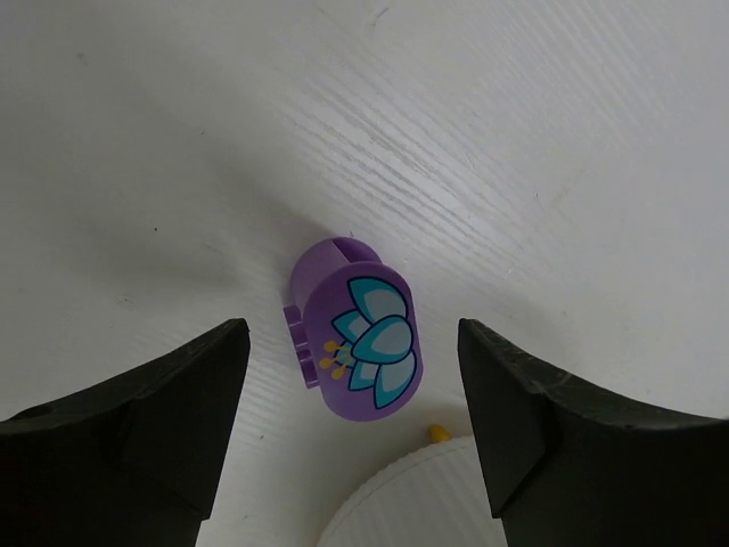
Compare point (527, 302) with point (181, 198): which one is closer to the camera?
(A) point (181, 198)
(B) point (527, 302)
A
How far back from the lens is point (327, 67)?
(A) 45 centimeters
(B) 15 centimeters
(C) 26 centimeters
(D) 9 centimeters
B
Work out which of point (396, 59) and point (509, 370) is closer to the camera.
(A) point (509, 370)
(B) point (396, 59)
A
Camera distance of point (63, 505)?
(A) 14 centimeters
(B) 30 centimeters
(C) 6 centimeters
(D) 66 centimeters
C
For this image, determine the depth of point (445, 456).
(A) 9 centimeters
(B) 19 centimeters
B
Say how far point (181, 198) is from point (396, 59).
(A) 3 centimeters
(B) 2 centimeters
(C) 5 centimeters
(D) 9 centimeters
D
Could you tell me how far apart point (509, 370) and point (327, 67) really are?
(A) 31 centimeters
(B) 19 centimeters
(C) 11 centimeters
C
